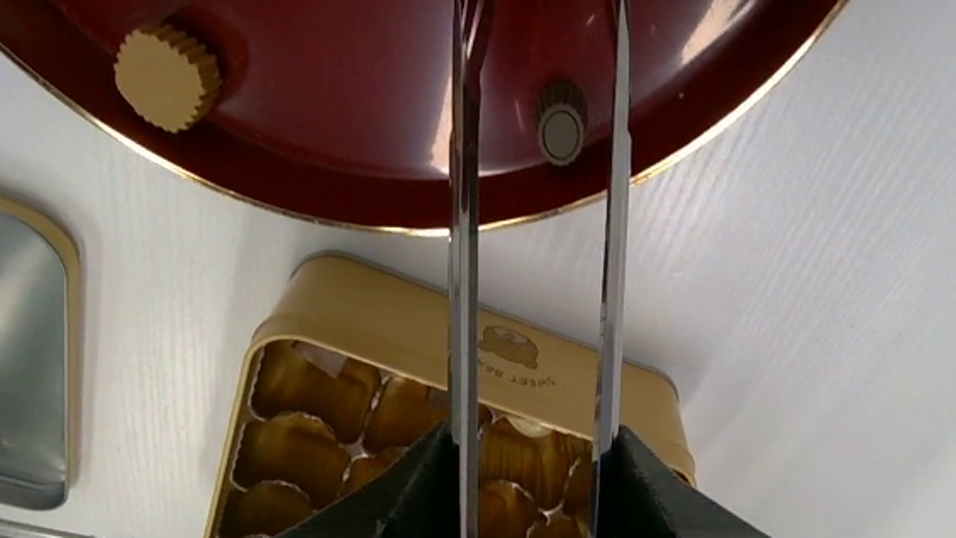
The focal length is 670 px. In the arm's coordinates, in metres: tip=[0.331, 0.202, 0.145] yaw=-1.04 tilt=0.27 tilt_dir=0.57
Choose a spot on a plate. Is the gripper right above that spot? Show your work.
Plate: pixel (327, 124)
Spot straight below the gripper: (540, 207)
Offset right in the picture: about -0.074 m
Offset up in the picture: about 0.032 m
Picture right, in the arm's axes = (cos(yaw), sin(yaw)) = (cos(-1.04), sin(-1.04)) = (0.506, -0.862)
Picture up, in the arm's axes = (-sin(yaw), cos(yaw)) = (0.862, 0.506)
Move = offset right * picture right + offset up * picture up = -0.074 * (0.506, -0.862) + 0.032 * (0.862, 0.506) = (-0.010, 0.080) m
Goal = tip + move = (0.331, 0.202) + (-0.010, 0.080) = (0.321, 0.282) m
Distance to move = sqrt((-0.010)^2 + 0.080^2) = 0.081 m
Lined up (within 0.02 m)? 0.081 >= 0.02, so no
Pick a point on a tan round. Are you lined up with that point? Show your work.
Tan round: pixel (165, 73)
Spot straight below the gripper: (540, 207)
Offset right in the picture: about -0.117 m
Offset up in the picture: about 0.053 m
Picture right, in the arm's axes = (cos(yaw), sin(yaw)) = (cos(-1.04), sin(-1.04)) = (0.506, -0.862)
Picture up, in the arm's axes = (-sin(yaw), cos(yaw)) = (0.862, 0.506)
Move = offset right * picture right + offset up * picture up = -0.117 * (0.506, -0.862) + 0.053 * (0.862, 0.506) = (-0.014, 0.128) m
Goal = tip + move = (0.331, 0.202) + (-0.014, 0.128) = (0.317, 0.330) m
Distance to move = sqrt((-0.014)^2 + 0.128^2) = 0.129 m
Lined up (within 0.02 m)? 0.129 >= 0.02, so no
